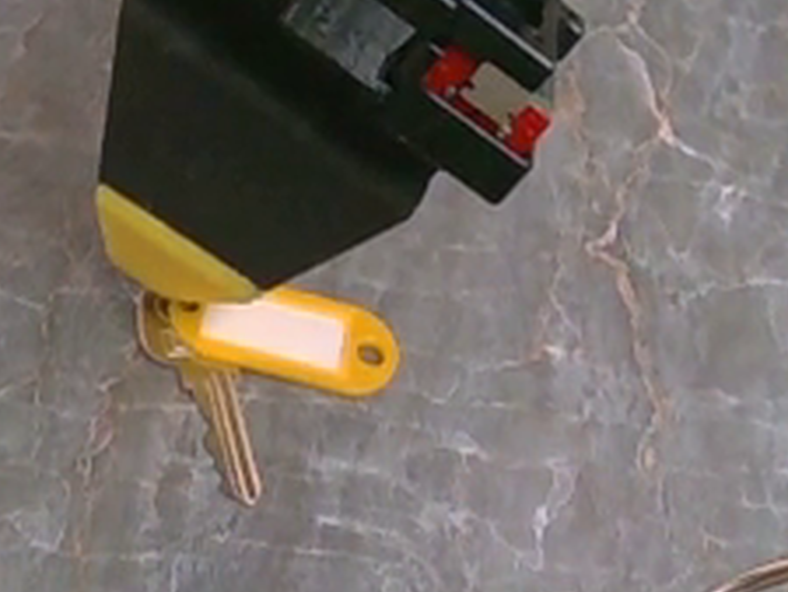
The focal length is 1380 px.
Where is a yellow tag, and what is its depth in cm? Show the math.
Pixel: (309, 341)
Endpoints: (173, 306), (397, 362)
Size in the image = √((397 - 173)² + (362 - 306)²) = 231 px
Real size ≈ 4.9 cm
Depth = focal length · real size / size in the image = 1380 · 4.9 / 231 = 29.3 cm
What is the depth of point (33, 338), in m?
0.278
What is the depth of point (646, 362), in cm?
31.0
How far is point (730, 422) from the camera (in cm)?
30.7
